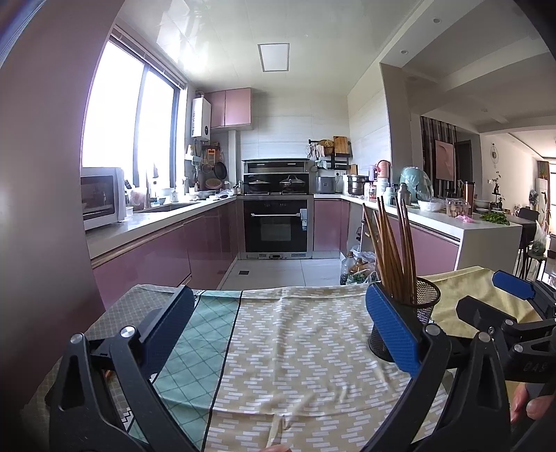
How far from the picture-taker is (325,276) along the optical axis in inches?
83.32

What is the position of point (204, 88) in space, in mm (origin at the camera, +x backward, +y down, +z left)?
(-2340, -1850, 1019)

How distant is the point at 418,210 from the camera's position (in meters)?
1.032

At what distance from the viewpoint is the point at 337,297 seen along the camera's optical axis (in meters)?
0.402

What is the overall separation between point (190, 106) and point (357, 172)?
231.9 centimetres

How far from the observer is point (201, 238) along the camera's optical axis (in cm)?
143.1

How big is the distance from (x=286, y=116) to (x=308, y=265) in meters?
2.045

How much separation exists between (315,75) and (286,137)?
3.265 feet

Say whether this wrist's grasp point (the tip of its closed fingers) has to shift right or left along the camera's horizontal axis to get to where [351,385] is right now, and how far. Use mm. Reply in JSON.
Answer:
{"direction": "right", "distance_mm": 85}

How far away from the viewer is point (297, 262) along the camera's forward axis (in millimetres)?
2507

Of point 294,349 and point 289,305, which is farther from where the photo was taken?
point 289,305

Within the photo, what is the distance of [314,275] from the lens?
2159 millimetres

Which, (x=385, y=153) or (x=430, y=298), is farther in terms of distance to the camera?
(x=385, y=153)

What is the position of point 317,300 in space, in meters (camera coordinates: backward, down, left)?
(-0.395, 0.146, -0.074)

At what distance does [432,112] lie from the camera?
2590 millimetres

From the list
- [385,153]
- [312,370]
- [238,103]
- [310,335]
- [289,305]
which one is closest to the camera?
[312,370]

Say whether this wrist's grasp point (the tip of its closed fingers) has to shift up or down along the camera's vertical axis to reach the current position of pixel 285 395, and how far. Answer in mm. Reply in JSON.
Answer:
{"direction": "down", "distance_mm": 158}

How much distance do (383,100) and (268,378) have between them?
225.8 centimetres

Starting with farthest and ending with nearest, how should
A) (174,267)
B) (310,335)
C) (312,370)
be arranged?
(174,267)
(310,335)
(312,370)

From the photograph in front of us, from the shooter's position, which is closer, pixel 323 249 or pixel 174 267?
pixel 174 267

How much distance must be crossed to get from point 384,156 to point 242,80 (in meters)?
1.933

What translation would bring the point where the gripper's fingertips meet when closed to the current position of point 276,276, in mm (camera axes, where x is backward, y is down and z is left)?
(-2024, 490, 37)

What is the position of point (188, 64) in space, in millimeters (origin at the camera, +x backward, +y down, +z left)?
(-1673, -1734, 987)

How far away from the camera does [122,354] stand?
4.8 centimetres

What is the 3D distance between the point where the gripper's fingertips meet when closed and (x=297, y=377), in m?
0.175

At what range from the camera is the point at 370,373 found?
20.5 centimetres

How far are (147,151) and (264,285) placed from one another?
1.722 metres
